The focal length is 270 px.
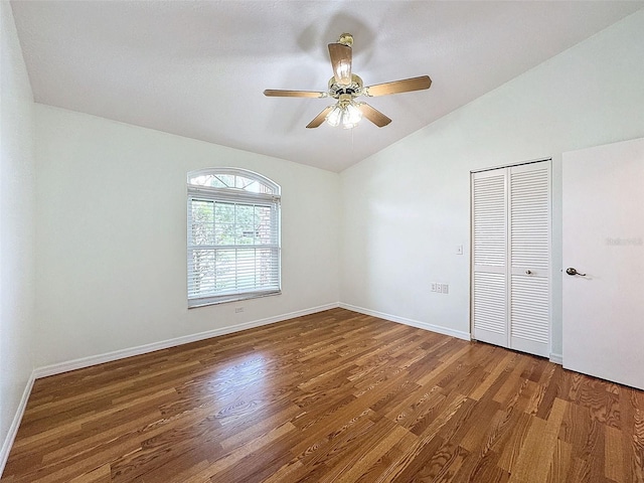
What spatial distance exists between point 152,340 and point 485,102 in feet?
16.0

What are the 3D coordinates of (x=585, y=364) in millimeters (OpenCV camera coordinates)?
(2485, 1164, 2508)

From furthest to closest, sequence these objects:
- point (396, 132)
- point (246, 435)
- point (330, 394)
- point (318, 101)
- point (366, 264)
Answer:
point (366, 264), point (396, 132), point (318, 101), point (330, 394), point (246, 435)

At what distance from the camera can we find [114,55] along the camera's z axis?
2088mm

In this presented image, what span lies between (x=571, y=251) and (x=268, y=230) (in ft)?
11.9

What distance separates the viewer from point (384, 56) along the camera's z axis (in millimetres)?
2445

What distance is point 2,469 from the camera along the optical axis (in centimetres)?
146

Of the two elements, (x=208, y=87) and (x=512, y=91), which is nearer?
(x=208, y=87)

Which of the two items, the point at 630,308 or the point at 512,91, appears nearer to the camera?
the point at 630,308

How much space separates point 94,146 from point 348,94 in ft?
8.64

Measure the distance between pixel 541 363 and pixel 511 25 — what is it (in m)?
3.22

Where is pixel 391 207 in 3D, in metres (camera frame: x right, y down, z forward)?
(1.11, -0.54, 4.22)

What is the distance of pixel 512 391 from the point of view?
2229 mm

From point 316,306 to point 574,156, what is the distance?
152 inches

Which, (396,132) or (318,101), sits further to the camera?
(396,132)

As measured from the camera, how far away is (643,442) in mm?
1662

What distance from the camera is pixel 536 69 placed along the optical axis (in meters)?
2.86

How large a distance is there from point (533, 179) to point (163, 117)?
162 inches

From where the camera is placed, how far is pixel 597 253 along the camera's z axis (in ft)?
8.05

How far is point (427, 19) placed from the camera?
7.00 feet

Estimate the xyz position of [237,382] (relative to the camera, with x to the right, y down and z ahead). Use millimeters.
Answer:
(-755, 1271, 2387)

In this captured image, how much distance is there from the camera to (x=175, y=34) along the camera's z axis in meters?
1.98

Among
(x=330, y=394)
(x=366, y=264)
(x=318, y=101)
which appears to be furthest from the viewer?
(x=366, y=264)
